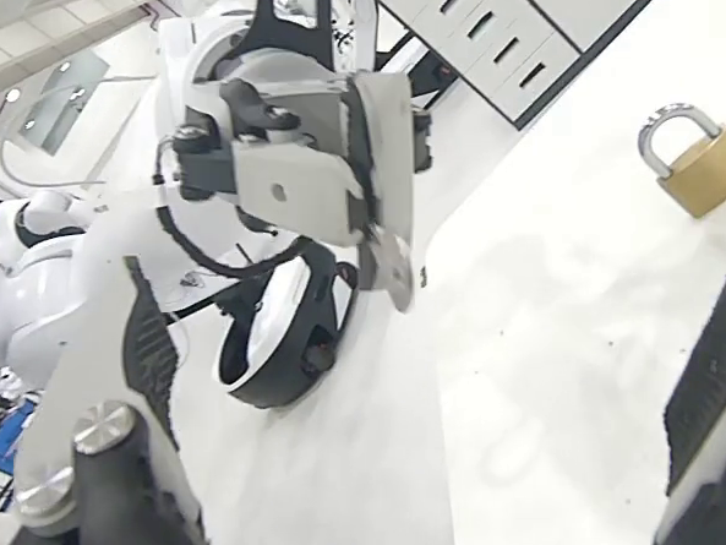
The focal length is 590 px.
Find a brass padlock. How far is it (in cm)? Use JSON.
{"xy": [705, 170], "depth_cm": 29.5}
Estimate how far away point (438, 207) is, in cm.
262.7
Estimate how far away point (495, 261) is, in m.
0.464
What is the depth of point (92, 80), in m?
5.741
